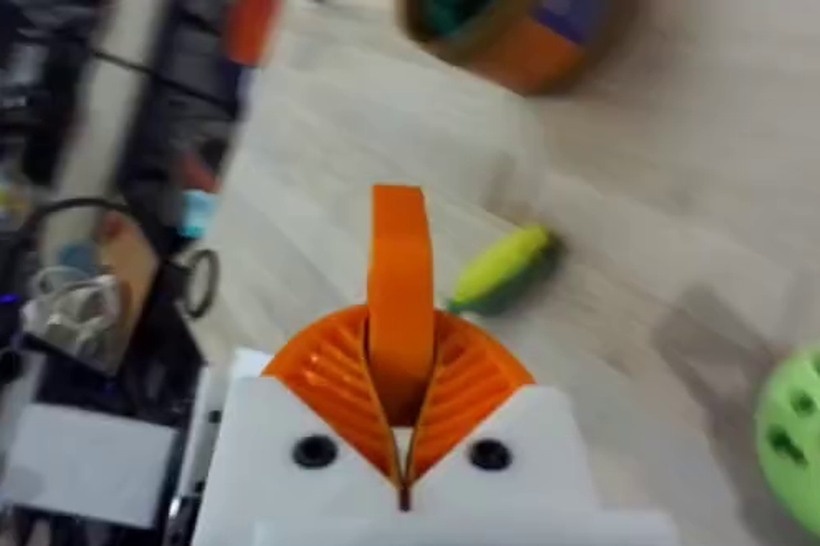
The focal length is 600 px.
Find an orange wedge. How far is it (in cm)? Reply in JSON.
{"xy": [400, 267], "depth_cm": 15.3}
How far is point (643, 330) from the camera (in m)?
0.354
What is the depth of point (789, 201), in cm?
30.9
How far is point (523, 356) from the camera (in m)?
0.417
